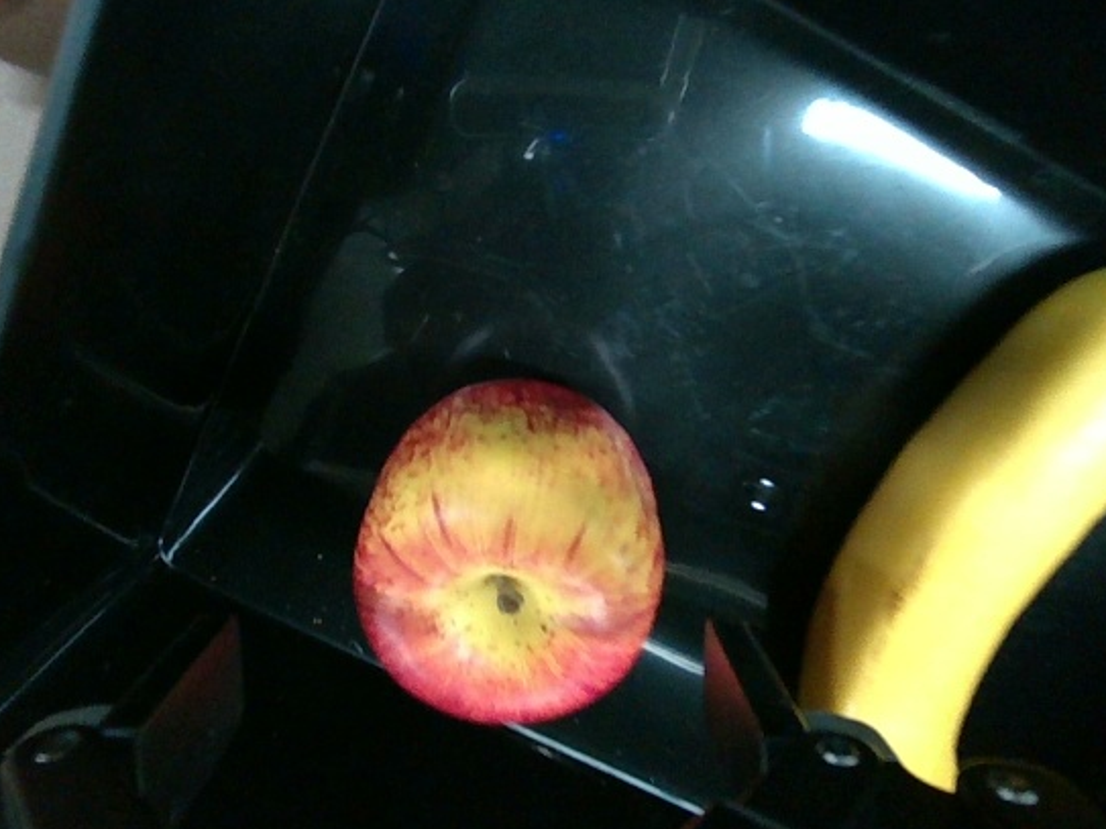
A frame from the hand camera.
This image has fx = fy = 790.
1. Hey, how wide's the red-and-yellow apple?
About 65 millimetres
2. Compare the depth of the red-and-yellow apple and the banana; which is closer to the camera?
The red-and-yellow apple
